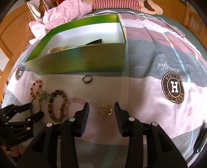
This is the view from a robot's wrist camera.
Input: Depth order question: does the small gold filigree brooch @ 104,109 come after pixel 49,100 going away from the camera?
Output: no
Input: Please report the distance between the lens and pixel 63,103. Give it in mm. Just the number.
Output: 151
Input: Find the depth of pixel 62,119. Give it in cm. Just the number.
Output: 13.5
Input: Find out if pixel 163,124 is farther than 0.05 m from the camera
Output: yes
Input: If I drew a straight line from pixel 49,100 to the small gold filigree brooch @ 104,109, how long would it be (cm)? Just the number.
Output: 13.4
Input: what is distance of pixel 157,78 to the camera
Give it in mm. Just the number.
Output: 146
